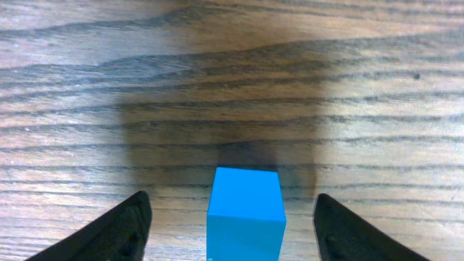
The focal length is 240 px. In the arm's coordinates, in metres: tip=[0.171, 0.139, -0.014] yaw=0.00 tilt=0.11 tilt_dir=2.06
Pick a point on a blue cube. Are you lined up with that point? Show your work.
Blue cube: at (246, 195)
Going straight down, the gripper lands at: (231, 205)
Gap right in the image ≈ 0.006 m
Gap up in the image ≈ 0.014 m
Image right, in the arm's axes = (cos(yaw), sin(yaw)) = (cos(0.00), sin(0.00)) = (1.000, 0.000)
Image up, in the arm's axes = (-sin(yaw), cos(yaw)) = (0.000, 1.000)
Move = gap right · image right + gap up · image up = 0.006 · (1.000, 0.000) + 0.014 · (0.000, 1.000) = (0.006, 0.014) m
Goal = tip + move = (0.171, 0.139) + (0.006, 0.014) = (0.177, 0.153) m
Length of the move = √(0.006² + 0.014²) = 0.015 m
Lined up (within 0.02 m)? 0.015 < 0.02, so yes
